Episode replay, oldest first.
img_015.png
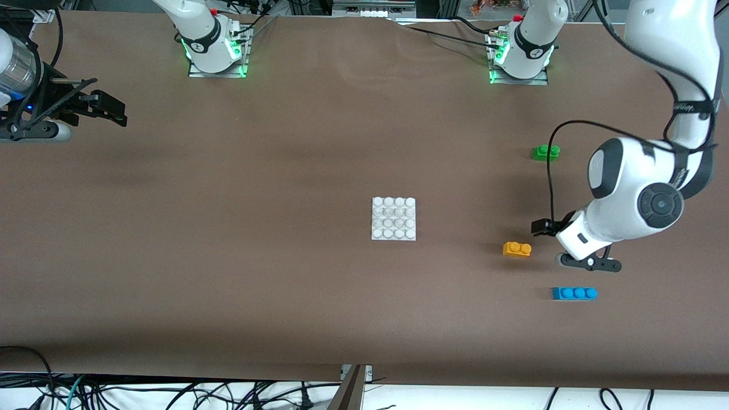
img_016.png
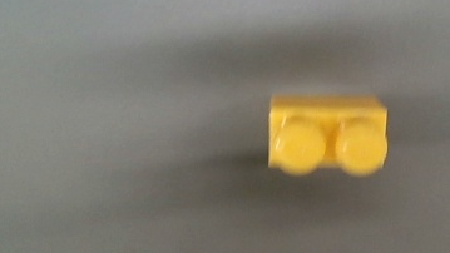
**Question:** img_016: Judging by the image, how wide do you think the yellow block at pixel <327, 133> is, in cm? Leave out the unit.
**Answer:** 6.0

